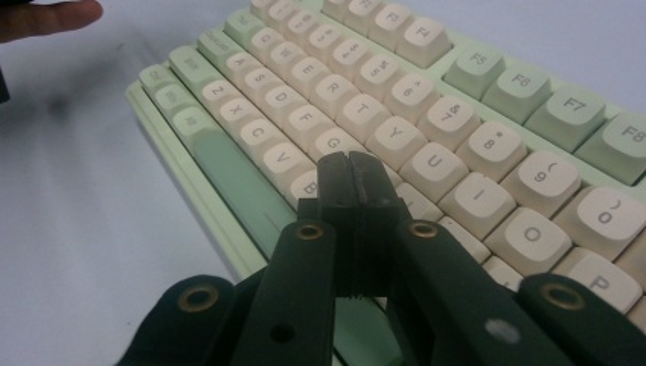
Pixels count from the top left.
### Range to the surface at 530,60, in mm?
Its depth is about 180 millimeters.

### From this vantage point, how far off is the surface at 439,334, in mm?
It's 54 millimeters away.

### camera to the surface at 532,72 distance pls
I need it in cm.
I'd estimate 12.1 centimeters.

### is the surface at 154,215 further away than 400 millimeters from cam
No.

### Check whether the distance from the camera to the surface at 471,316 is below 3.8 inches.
Yes.

